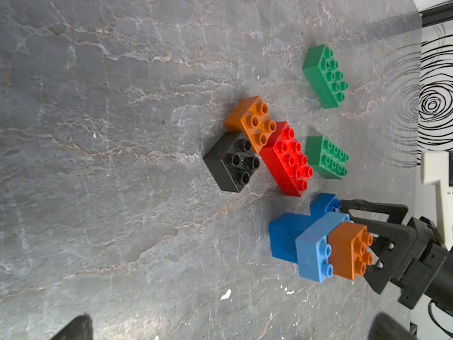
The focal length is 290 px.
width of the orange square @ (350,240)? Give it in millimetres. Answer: approx. 27 mm
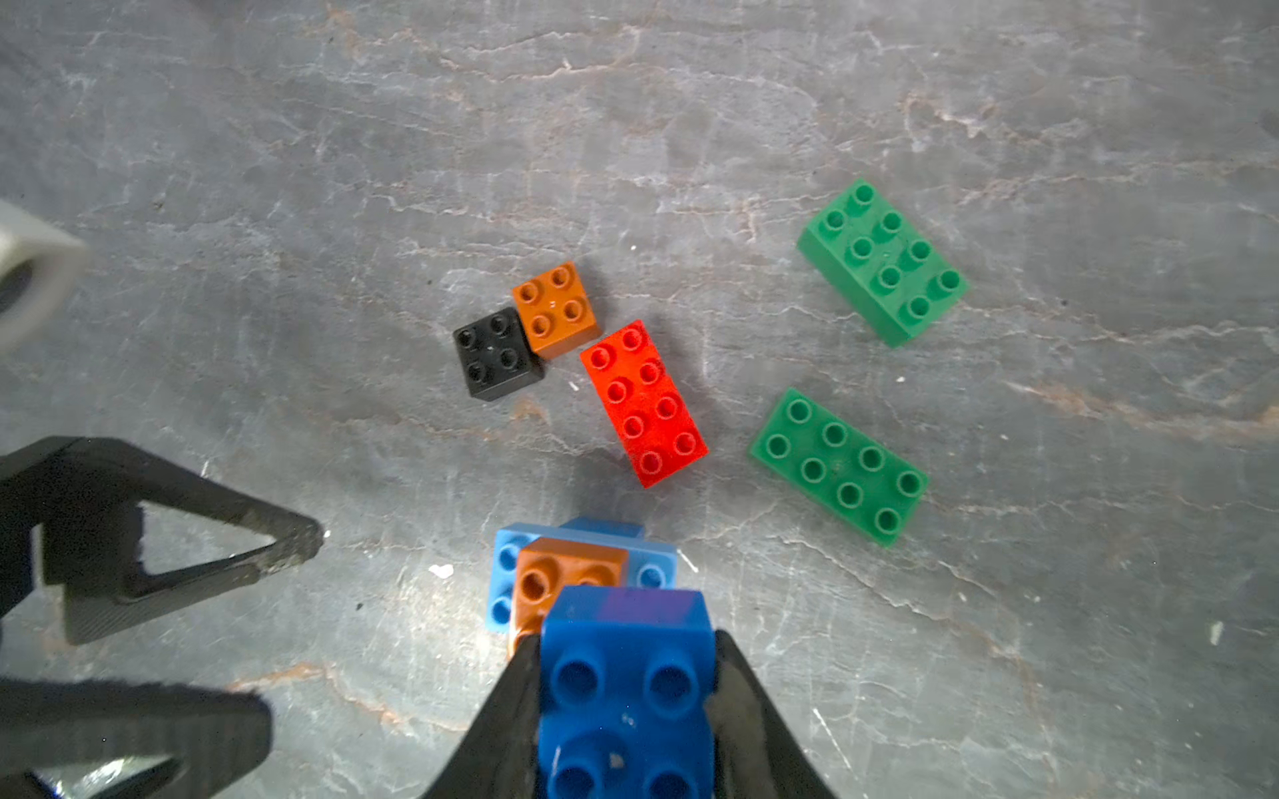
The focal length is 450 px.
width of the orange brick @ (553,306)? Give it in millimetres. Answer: approx. 31 mm
